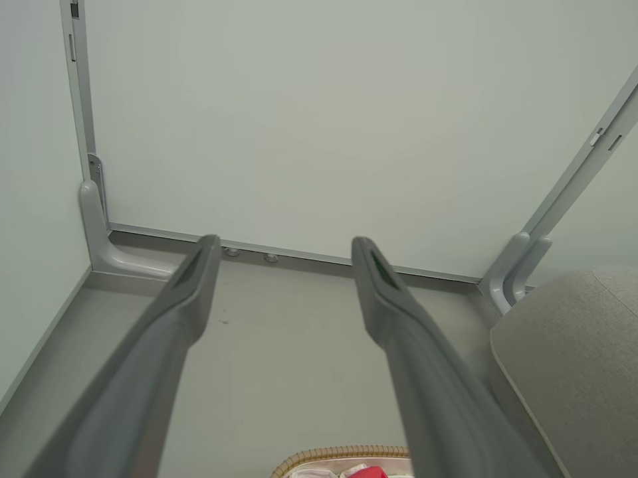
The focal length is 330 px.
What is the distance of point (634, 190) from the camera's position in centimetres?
78.2

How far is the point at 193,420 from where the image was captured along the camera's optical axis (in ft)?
1.594

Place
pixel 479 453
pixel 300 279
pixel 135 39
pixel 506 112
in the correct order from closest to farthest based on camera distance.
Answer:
pixel 479 453
pixel 135 39
pixel 506 112
pixel 300 279

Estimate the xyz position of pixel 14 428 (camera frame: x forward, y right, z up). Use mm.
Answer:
(392, -427, -271)

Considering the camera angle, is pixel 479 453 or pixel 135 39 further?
pixel 135 39

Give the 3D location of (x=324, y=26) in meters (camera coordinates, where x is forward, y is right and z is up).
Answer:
(0.497, 0.010, 0.335)

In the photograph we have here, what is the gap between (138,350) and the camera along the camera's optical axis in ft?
0.212

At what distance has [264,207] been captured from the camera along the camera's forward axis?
681mm

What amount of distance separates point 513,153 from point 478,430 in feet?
2.470

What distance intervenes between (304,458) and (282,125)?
0.506 metres

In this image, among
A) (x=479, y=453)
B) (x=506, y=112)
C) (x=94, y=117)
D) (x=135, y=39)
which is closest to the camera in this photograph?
(x=479, y=453)

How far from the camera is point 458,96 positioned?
0.599 meters

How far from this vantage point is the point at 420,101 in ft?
1.948

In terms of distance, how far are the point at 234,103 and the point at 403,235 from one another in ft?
1.545

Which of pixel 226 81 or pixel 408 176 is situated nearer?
pixel 226 81

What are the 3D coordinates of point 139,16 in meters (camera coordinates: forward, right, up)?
(0.442, -0.272, 0.341)

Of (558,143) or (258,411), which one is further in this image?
(558,143)

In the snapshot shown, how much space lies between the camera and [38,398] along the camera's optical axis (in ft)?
1.408

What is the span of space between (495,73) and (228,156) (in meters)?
0.495

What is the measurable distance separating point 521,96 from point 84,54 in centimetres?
75.7

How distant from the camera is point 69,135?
40.2cm

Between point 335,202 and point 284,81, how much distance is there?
266mm

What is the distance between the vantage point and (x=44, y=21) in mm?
306
